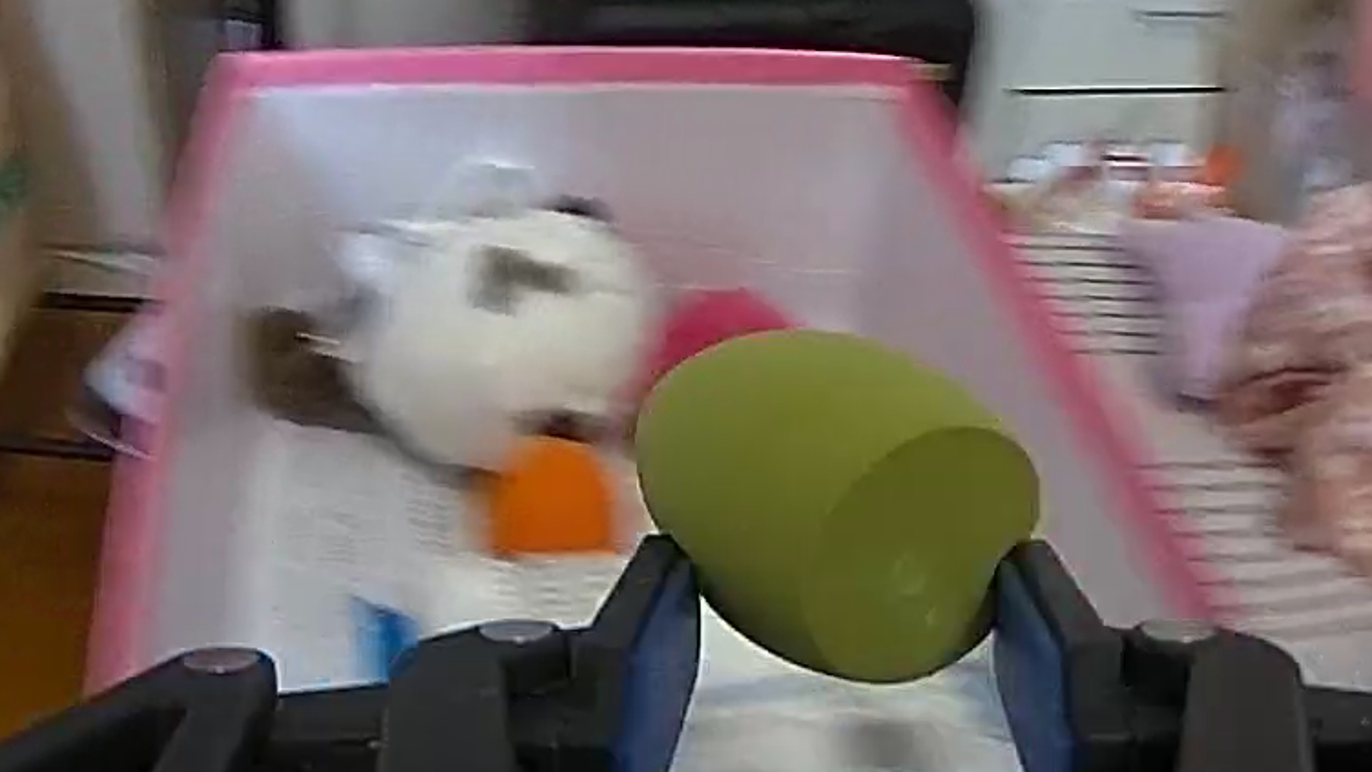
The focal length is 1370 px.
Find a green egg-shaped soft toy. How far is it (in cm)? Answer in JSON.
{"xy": [838, 519], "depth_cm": 13.4}
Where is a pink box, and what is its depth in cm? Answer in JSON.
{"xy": [918, 241], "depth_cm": 39.8}
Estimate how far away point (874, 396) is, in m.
0.145
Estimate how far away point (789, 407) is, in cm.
14.7
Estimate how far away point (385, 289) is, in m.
0.380
